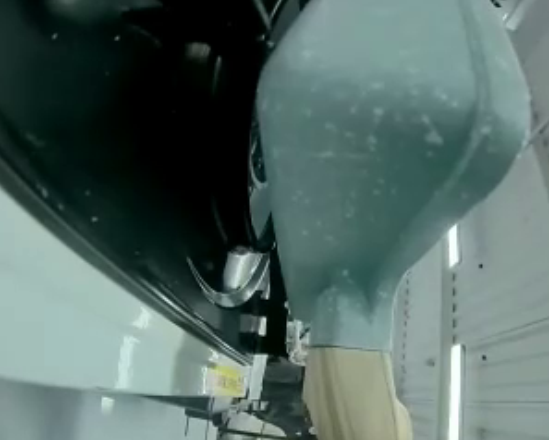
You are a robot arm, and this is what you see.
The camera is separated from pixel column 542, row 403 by 1.16 m.
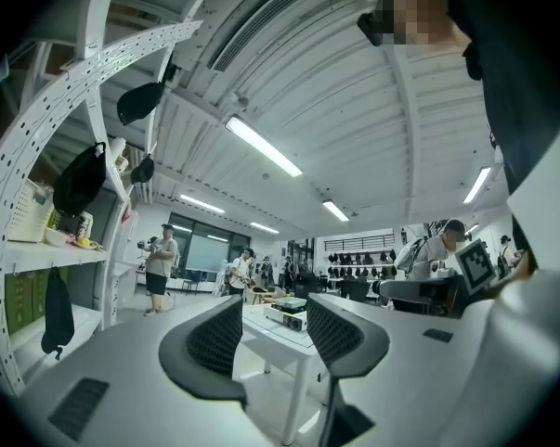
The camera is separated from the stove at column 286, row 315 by 0.76 m.
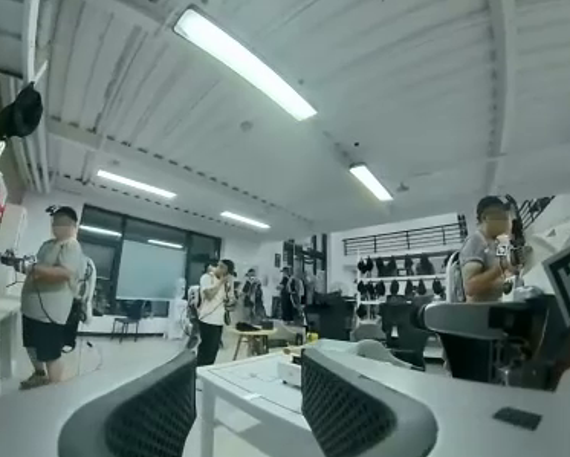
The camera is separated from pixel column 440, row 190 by 3.82 m.
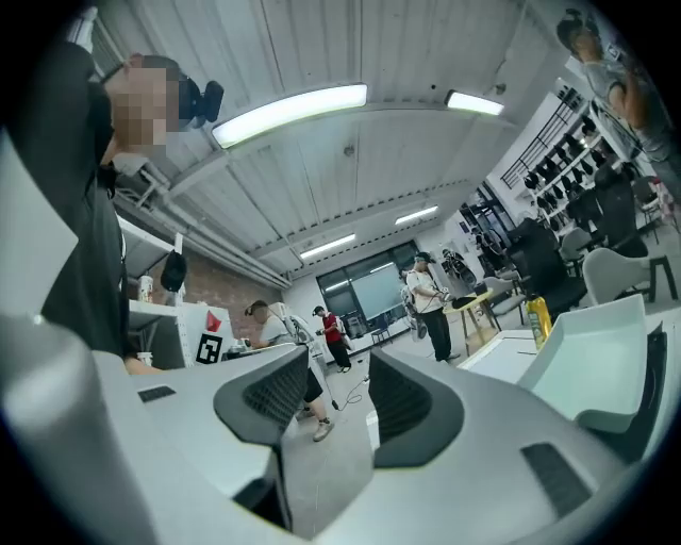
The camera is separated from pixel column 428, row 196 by 3.19 m.
